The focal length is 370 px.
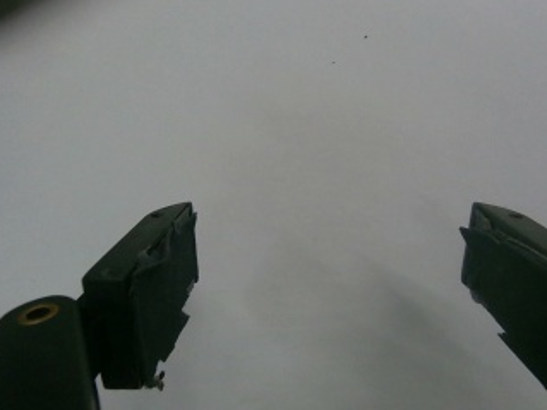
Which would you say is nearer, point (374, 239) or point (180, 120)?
point (374, 239)

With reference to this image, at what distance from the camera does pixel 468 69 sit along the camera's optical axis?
7.13 inches

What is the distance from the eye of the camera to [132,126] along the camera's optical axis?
0.167m

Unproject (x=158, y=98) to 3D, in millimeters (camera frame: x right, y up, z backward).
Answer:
(-52, 49, -174)

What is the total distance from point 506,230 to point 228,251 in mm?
89

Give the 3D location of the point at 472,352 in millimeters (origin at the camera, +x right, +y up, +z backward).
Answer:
(65, -48, -118)

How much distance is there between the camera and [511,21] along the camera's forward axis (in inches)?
7.85

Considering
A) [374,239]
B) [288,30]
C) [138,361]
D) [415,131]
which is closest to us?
[138,361]

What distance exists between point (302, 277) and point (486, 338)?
0.065m

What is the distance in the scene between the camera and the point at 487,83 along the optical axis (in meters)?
0.176

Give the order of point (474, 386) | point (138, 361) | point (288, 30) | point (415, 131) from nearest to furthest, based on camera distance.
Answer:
point (138, 361)
point (474, 386)
point (415, 131)
point (288, 30)

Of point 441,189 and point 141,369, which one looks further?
point 441,189

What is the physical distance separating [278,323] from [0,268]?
0.100 metres

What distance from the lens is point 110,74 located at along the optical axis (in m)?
0.183

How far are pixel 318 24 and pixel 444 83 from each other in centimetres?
7.4

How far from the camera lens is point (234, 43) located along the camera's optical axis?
7.55 inches

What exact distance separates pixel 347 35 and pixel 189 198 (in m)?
0.122

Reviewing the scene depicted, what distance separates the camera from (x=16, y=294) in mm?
132

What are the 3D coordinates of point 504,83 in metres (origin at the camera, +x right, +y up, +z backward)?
(0.115, 0.060, -0.176)

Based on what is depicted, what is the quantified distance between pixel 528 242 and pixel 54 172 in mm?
165

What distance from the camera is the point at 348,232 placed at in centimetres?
13.9

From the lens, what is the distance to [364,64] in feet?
0.601
